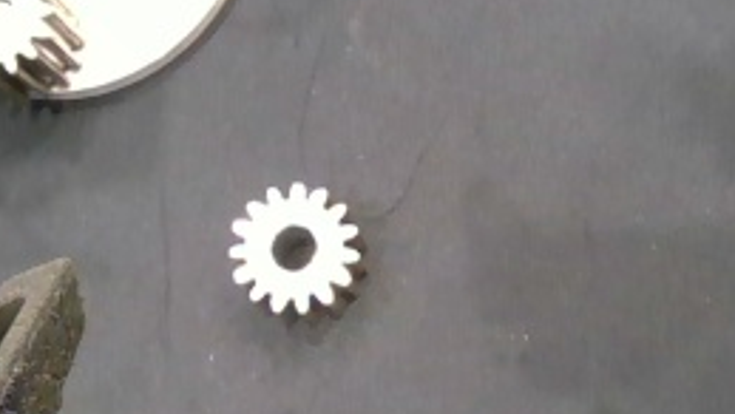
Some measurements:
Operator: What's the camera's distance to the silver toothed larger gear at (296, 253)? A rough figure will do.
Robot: 0.30 m
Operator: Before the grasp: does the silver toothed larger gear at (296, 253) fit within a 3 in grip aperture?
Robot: yes
